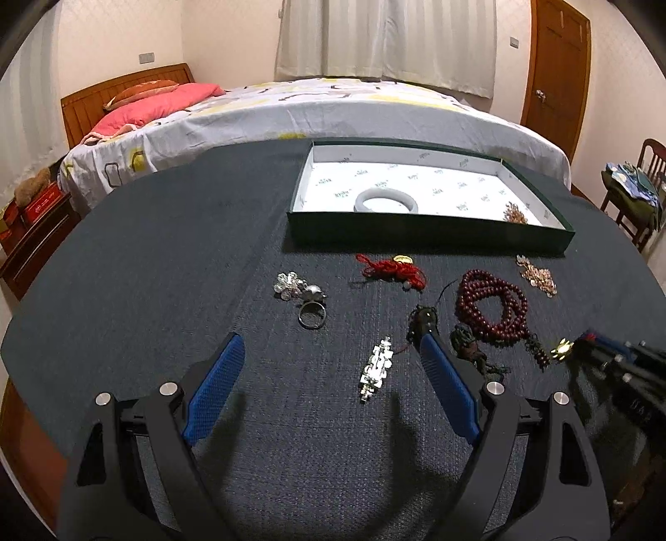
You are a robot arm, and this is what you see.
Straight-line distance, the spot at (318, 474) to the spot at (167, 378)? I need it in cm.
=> Looks like 11.7 cm.
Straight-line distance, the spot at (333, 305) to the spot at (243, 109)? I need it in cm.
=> Looks like 63.9 cm.
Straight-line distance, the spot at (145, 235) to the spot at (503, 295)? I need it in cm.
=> Looks like 39.3 cm.
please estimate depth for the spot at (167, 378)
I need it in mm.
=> It's roughly 138 mm from the lens.
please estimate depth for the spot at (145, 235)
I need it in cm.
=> I'd say 25.7 cm.
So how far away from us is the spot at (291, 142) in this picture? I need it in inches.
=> The camera is 21.1 in from the spot at (291, 142).
